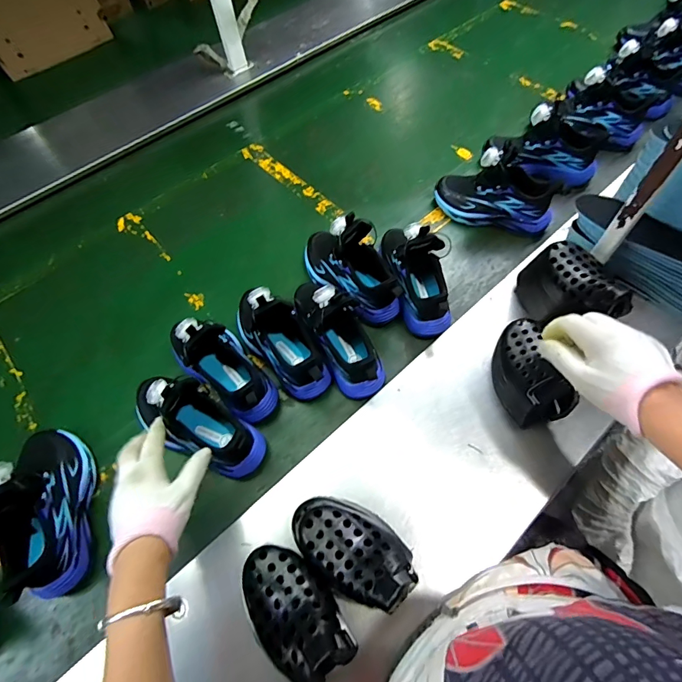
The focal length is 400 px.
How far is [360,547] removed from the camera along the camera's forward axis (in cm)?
40.2

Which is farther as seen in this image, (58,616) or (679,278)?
(679,278)

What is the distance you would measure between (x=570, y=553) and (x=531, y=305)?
0.322 meters

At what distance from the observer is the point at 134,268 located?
2.361 ft

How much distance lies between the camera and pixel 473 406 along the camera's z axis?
0.535m

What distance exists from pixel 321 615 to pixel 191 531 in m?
0.193

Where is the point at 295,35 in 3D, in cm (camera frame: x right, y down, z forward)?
(-12.5, -83.2, 108.7)

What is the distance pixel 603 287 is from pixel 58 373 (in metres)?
0.773

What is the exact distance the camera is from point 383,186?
2.625ft

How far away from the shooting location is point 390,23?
106.4 cm

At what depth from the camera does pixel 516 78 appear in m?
0.929

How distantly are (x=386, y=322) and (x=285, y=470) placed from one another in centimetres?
26.2

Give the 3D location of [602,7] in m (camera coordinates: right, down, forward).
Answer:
(1.087, -1.383, 1.657)

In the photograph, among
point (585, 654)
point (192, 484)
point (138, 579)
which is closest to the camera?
point (585, 654)

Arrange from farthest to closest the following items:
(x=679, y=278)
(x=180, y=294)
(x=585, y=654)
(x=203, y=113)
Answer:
(x=203, y=113)
(x=180, y=294)
(x=679, y=278)
(x=585, y=654)

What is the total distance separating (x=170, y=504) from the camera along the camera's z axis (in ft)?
1.274

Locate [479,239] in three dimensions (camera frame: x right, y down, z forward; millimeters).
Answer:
(252, -184, 727)

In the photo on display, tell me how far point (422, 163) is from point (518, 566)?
28.61 inches

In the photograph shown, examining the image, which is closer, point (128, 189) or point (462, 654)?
point (462, 654)

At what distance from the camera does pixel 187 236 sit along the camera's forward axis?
2.458 ft

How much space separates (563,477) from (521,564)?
0.410 ft

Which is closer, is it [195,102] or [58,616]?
[58,616]

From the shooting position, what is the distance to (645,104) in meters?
0.732
